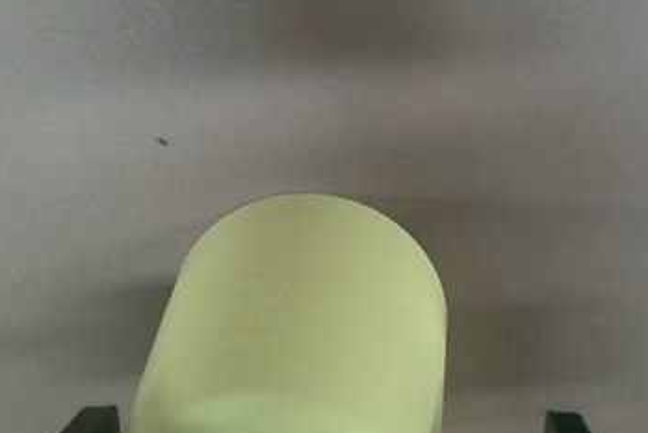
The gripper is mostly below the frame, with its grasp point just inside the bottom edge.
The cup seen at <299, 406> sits 48 mm from the gripper's fingertips.
